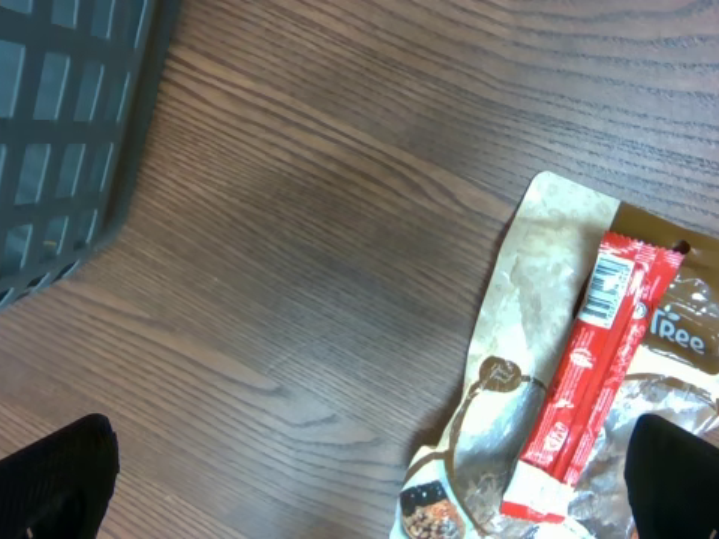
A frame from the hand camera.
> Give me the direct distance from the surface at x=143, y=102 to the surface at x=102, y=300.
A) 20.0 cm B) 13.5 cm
B
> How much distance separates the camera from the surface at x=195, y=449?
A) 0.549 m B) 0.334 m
B
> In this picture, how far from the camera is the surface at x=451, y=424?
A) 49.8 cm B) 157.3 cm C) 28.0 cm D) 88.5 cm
C
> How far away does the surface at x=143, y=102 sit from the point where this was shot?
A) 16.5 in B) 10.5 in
B
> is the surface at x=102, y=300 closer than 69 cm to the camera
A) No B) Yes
B
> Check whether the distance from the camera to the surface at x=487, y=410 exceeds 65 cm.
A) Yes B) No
B
